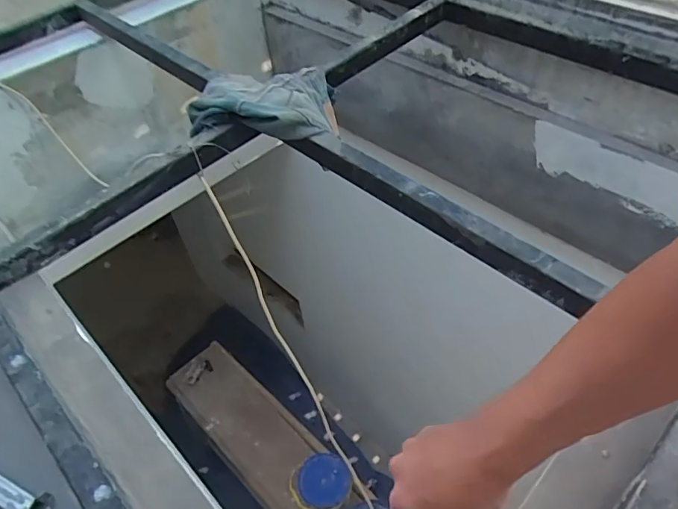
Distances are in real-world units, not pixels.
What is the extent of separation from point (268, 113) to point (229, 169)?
1.15 m

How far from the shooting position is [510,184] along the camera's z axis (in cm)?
145.3

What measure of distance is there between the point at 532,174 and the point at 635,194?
265 millimetres

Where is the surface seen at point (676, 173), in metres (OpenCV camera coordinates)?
(0.761, -0.183, 1.140)

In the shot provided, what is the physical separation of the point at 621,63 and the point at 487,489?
1.01m

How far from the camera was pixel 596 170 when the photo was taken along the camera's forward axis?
126.6 centimetres

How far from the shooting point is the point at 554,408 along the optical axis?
14.40 inches

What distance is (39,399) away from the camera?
26.88 inches

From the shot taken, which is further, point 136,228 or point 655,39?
point 136,228

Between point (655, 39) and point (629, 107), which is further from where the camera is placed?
point (629, 107)

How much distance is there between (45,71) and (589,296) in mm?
1618

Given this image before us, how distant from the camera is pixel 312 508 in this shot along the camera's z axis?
2621mm

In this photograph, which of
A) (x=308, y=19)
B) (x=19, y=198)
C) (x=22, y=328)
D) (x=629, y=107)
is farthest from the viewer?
(x=308, y=19)

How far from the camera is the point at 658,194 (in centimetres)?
119.0

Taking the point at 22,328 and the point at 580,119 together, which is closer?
the point at 22,328

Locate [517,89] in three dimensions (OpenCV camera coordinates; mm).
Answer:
(466, -431, 1319)

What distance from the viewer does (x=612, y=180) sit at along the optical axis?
1.25 metres

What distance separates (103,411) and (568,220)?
1205 mm

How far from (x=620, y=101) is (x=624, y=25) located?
170 mm

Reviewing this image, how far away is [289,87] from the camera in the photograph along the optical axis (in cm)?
110.6

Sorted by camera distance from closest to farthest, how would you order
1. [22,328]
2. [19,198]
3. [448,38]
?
[22,328]
[448,38]
[19,198]

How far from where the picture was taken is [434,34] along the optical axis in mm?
1399

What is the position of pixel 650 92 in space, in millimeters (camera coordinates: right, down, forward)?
(674, -352, 1094)
